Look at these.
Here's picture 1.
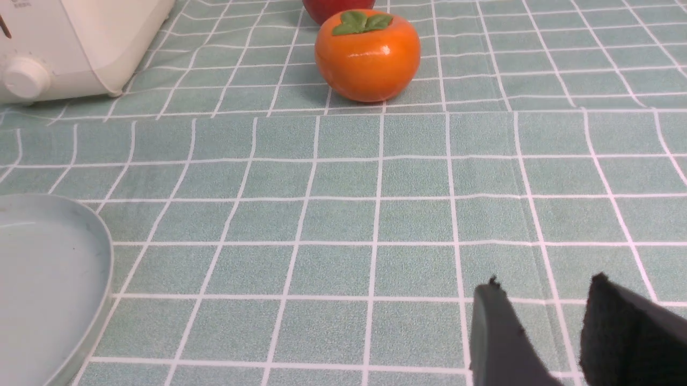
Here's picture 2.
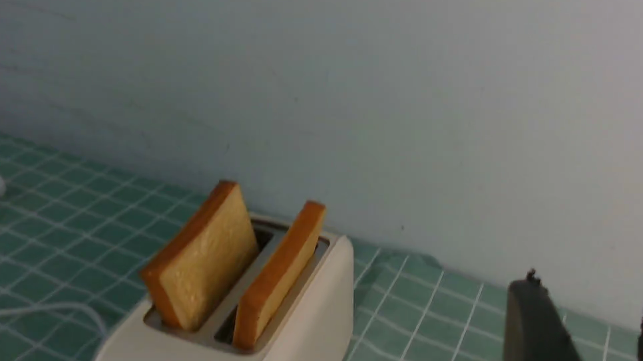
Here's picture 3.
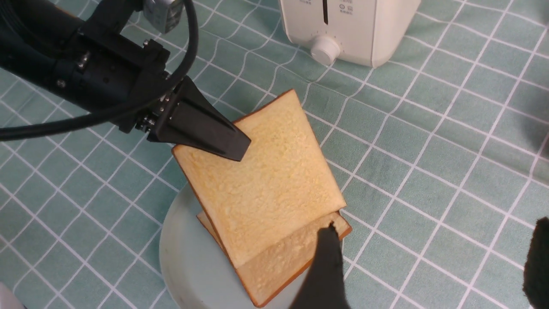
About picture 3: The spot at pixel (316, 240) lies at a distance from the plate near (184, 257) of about 14.6 cm.
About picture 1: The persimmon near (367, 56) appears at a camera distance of 36.2 cm.
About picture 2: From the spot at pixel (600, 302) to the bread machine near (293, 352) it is 40.9 cm.
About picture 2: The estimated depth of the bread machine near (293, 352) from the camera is 43.0 cm.
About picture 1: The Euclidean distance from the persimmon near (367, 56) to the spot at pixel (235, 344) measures 22.5 cm.
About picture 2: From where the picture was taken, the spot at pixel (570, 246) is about 64.8 cm away.
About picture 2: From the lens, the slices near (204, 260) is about 44.6 cm away.
